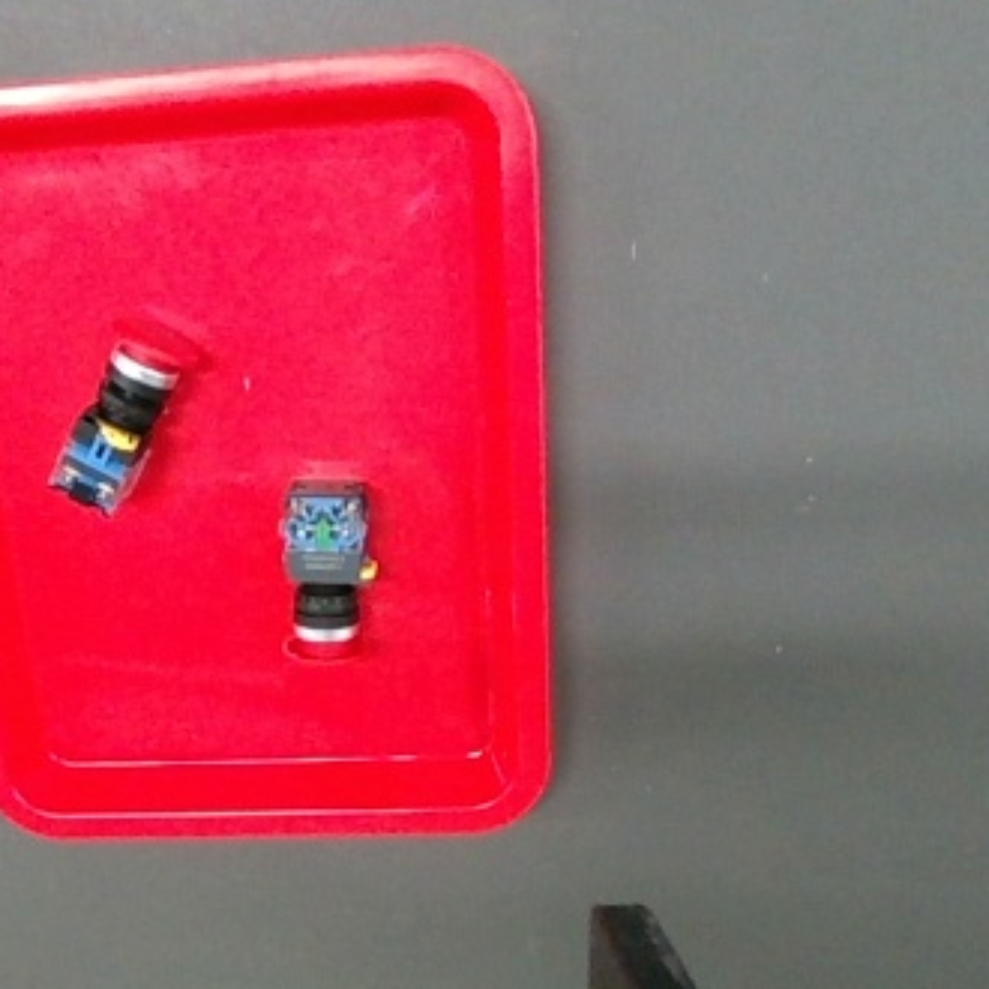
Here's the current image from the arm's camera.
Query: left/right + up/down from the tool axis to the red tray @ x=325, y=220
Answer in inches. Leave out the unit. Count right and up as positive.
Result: (0.3, 6.6)
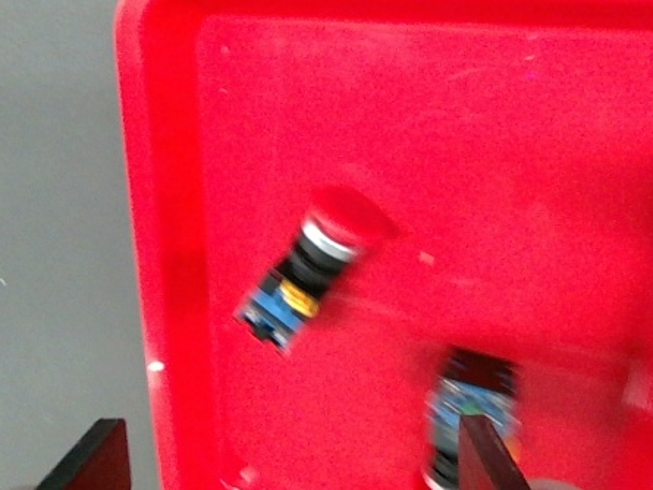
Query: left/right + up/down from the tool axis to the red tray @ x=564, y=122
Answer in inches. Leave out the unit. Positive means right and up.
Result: (4.0, 4.1)
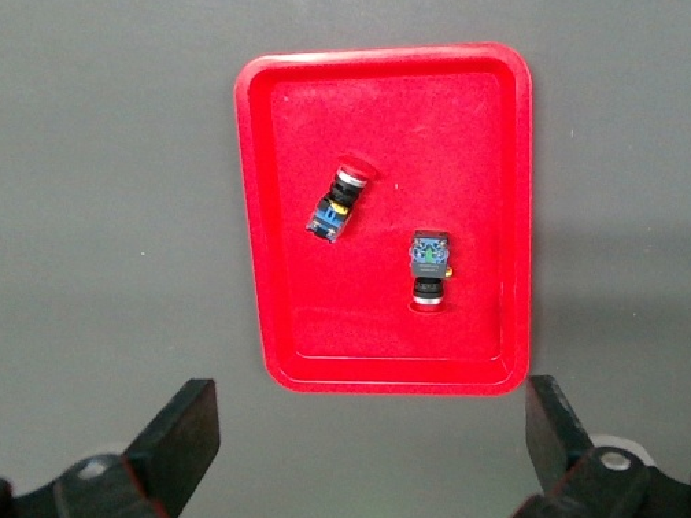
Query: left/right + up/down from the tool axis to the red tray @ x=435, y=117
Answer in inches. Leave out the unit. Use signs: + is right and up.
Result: (1.4, 4.7)
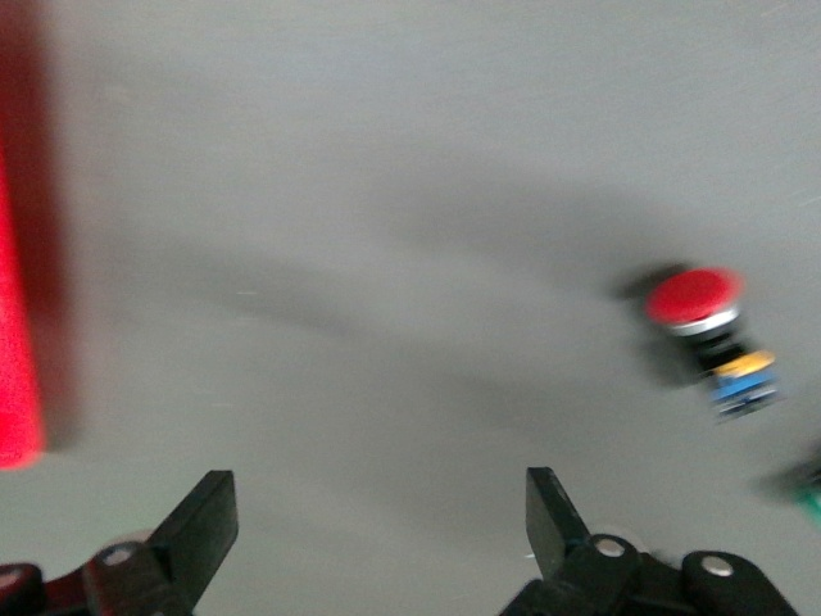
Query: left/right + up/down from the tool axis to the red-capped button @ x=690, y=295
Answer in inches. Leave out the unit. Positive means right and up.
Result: (5.6, 2.5)
